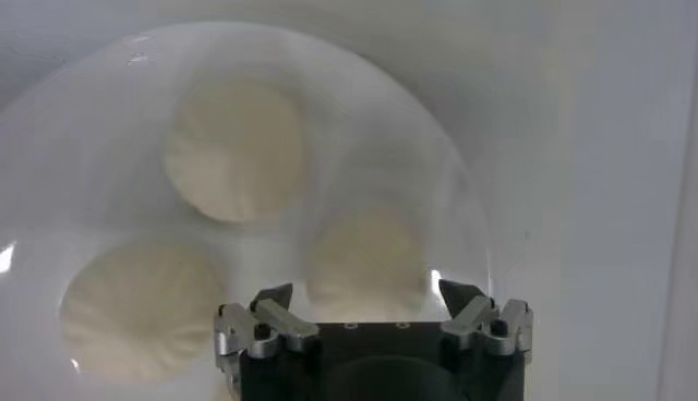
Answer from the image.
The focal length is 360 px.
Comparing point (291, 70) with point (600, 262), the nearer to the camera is point (291, 70).
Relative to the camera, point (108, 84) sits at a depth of 20 cm.
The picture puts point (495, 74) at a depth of 26 cm.
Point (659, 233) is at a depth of 30 cm.
